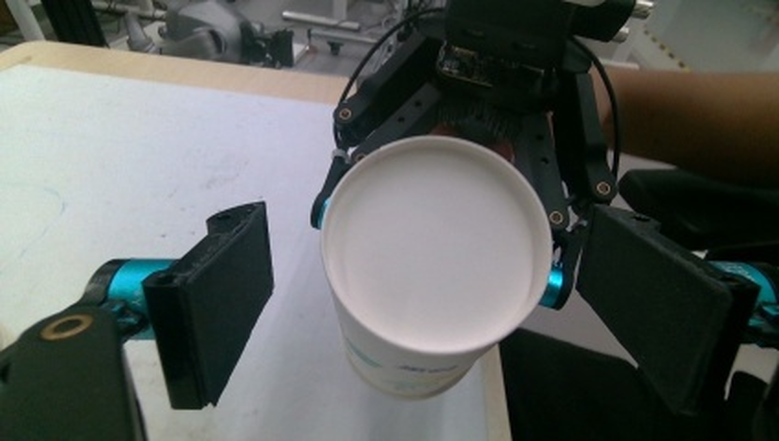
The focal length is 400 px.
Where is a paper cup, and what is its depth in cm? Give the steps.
Pixel: (436, 236)
Opposite edges: (347, 172), (498, 339)
Apparent span = √((498 − 347)² + (339 − 172)²) = 225 px
Real span ≈ 4.9 cm
Depth = focal length × real span / apparent span = 400 × 4.9 / 225 = 8.7 cm
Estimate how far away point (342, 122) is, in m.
0.16
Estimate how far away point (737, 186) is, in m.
0.32
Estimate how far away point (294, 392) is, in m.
0.21
